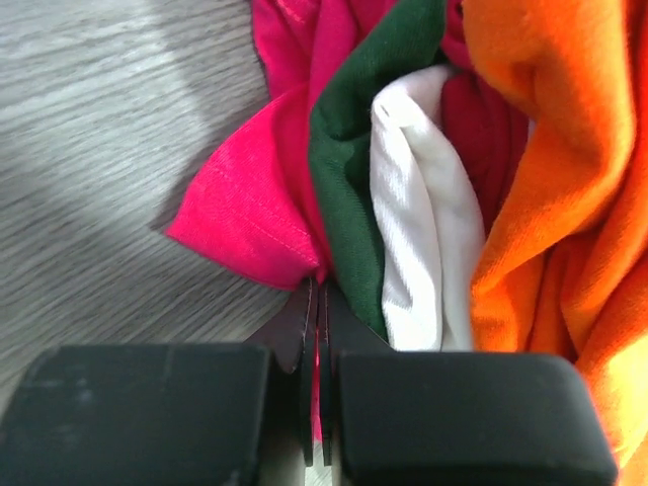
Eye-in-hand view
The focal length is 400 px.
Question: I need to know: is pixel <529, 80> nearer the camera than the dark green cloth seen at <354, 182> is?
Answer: Yes

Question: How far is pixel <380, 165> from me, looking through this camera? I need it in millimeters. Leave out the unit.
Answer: 97

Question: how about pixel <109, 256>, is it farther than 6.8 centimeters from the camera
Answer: Yes

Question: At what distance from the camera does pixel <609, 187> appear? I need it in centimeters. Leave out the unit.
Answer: 6.5

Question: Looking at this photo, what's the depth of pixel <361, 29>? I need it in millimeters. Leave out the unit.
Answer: 103

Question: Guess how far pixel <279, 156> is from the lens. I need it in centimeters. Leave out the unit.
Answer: 11.7

